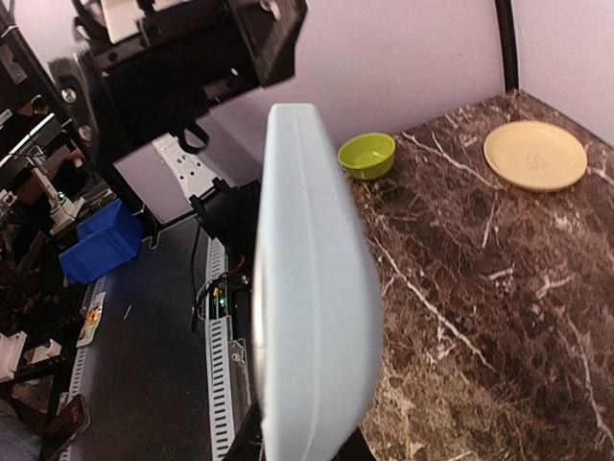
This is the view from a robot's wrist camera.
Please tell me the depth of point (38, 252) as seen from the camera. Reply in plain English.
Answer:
The distance between the lens and point (38, 252) is 308.3 cm.
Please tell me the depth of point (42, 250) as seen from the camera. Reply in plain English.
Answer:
The distance between the lens and point (42, 250) is 314.7 cm.
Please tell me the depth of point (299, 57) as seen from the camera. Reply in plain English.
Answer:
The distance between the lens and point (299, 57) is 60.6 cm.
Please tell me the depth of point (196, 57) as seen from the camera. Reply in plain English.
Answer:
The distance between the lens and point (196, 57) is 16.2 cm.
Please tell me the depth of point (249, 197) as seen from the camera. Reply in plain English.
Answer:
The distance between the lens and point (249, 197) is 72.8 cm.
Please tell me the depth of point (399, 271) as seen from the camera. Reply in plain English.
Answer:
The distance between the lens and point (399, 271) is 45.7 cm.
